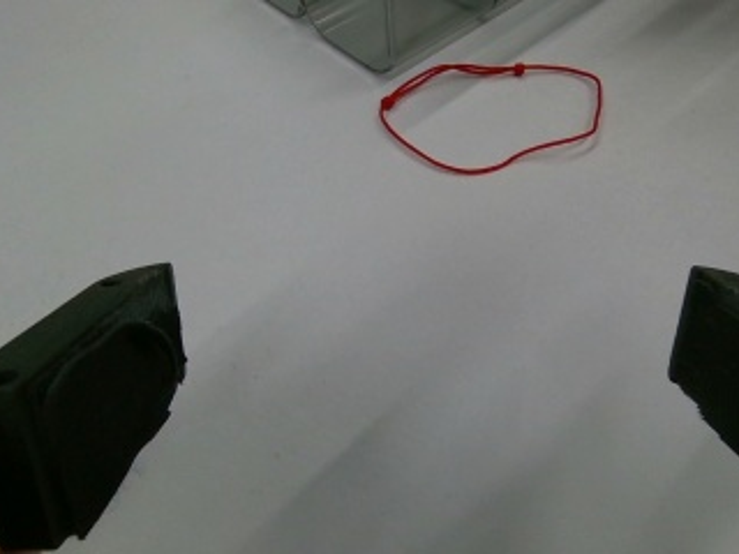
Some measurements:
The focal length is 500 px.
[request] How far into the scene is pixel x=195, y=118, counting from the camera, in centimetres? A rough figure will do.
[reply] Depth: 21 centimetres.
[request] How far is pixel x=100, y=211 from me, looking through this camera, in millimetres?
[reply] Approximately 183 millimetres.
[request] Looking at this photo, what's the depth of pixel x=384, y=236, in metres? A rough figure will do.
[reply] Looks like 0.16 metres.
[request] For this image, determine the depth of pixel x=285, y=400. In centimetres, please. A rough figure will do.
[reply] It's 14 centimetres away.
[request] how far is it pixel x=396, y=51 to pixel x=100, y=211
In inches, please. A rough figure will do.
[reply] The distance is about 5 inches.
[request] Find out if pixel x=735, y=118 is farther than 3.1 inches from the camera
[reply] Yes.
